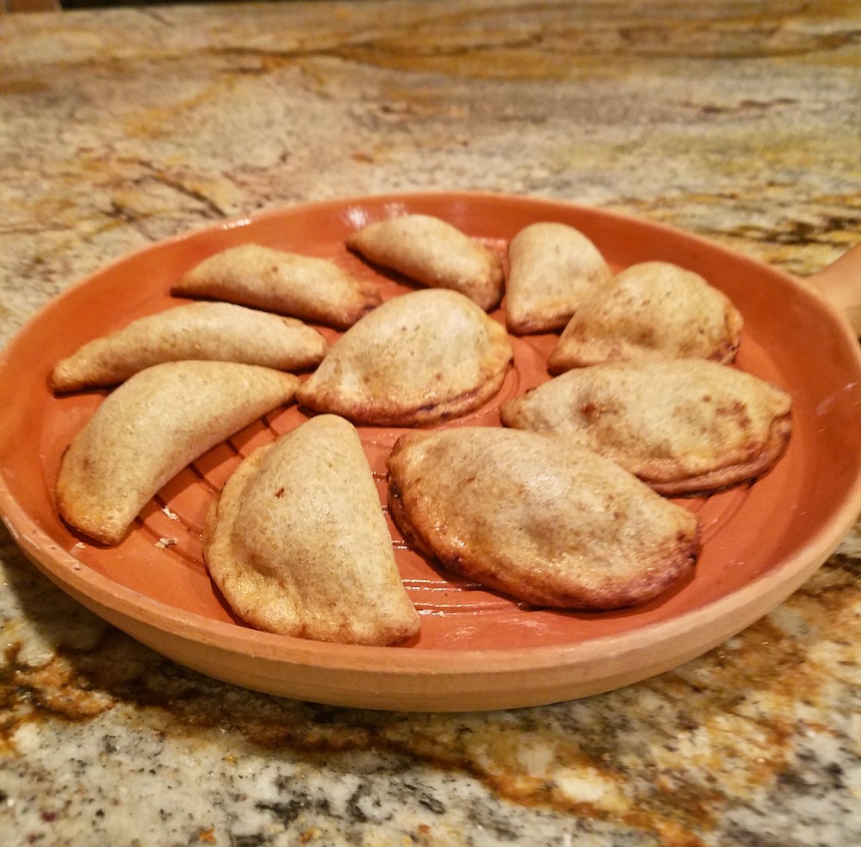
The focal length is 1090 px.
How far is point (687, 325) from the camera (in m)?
0.42
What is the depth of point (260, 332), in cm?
43.2
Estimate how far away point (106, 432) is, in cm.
37.3
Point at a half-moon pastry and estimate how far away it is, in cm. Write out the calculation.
Location: (537, 517)
Endpoints: (390, 473), (692, 563)
Apparent span = √((692 − 390)² + (563 − 473)²) = 315 px
Physical span ≈ 10.0 cm
Depth = focal length × physical span / apparent span = 1090 × 10.0 / 315 = 34.6 cm
